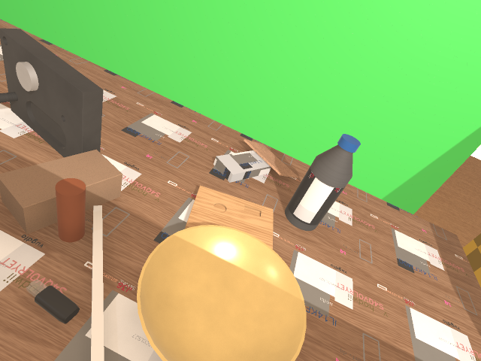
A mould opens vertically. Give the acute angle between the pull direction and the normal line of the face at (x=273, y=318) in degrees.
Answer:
37
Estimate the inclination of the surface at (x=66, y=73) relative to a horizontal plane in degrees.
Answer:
1
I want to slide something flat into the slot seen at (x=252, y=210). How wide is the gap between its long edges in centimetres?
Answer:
1.5
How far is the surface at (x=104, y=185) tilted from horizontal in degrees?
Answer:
90
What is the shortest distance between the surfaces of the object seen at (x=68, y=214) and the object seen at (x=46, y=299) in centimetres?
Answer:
5.7
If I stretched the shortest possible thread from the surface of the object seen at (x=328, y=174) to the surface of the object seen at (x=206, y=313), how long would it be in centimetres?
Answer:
12.2
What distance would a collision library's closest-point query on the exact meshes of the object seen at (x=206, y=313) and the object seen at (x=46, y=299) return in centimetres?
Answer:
6.1
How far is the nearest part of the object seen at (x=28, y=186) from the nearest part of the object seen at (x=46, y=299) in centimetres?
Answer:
6.9
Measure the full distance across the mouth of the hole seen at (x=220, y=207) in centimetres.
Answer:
2.1
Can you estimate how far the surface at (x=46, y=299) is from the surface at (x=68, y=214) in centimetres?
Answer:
8.6
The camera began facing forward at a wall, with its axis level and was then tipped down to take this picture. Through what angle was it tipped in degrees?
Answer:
35
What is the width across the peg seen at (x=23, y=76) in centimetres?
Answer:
3.9
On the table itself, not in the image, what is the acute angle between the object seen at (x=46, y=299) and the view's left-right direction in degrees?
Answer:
26
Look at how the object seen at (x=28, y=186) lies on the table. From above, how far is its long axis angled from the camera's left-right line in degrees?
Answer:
51
